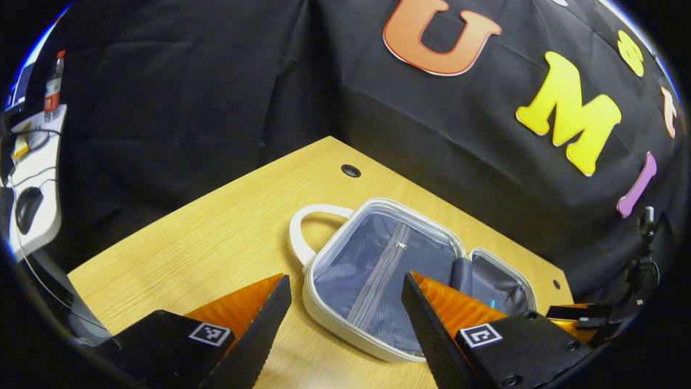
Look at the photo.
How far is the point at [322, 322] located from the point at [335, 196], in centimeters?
28.8 centimeters
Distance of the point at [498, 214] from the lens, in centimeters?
59.9 centimeters
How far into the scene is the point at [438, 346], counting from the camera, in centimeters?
7.2 centimeters
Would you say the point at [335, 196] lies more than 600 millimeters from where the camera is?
no
